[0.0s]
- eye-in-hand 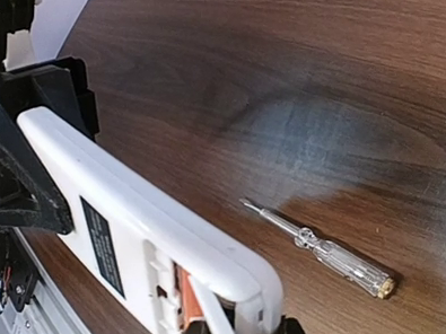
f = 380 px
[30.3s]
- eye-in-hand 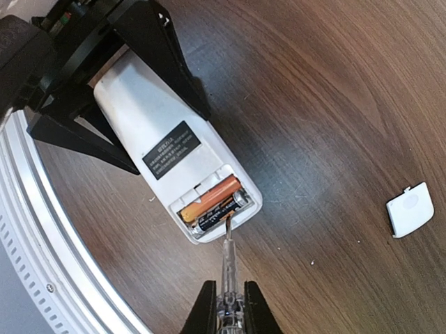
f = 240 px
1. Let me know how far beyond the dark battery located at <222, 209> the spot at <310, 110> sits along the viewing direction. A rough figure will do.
roughly 37 mm
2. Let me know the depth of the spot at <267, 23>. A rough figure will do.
roughly 181 mm
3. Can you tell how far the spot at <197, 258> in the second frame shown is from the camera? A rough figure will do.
roughly 173 mm
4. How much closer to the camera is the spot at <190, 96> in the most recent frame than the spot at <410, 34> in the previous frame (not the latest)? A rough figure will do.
126 mm
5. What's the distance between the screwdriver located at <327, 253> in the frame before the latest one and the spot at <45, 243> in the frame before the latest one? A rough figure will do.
roughly 365 mm
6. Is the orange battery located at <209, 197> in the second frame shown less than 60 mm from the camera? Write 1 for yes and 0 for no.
0
